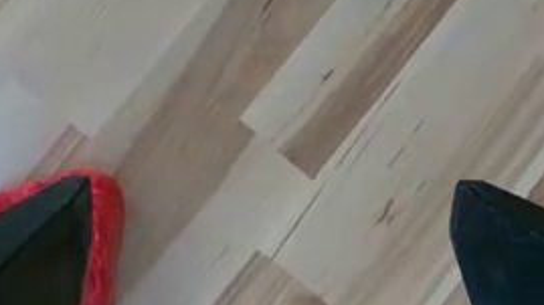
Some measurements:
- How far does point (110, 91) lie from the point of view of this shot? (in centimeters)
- 27.8 centimeters
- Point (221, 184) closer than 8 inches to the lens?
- no
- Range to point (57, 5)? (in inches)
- 10.6 inches
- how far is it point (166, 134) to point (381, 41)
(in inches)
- 4.2 inches
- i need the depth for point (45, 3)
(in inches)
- 10.5 inches
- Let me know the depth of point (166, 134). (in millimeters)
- 286 millimeters
